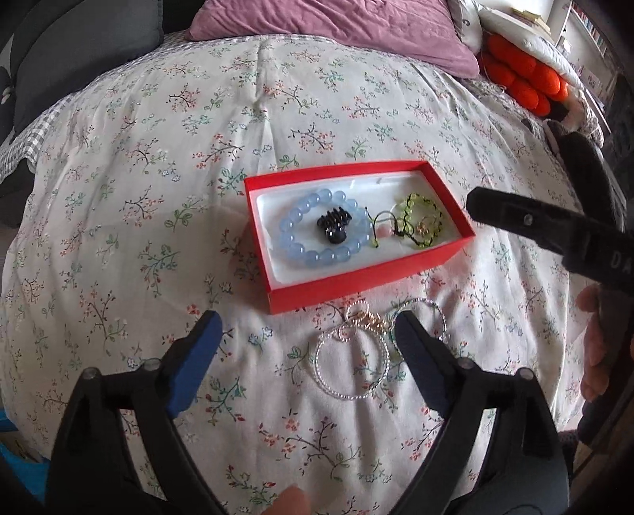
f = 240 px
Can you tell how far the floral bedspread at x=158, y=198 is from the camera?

The floral bedspread at x=158, y=198 sits about 0.216 m away.

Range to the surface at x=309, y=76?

0.304 m from the camera.

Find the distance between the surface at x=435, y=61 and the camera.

Maybe 0.451 m.

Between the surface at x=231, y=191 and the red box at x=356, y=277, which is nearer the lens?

It's the red box at x=356, y=277.

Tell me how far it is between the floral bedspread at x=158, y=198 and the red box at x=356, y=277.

roughly 0.208 m

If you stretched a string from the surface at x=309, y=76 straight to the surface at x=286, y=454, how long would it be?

I get 0.450 m.

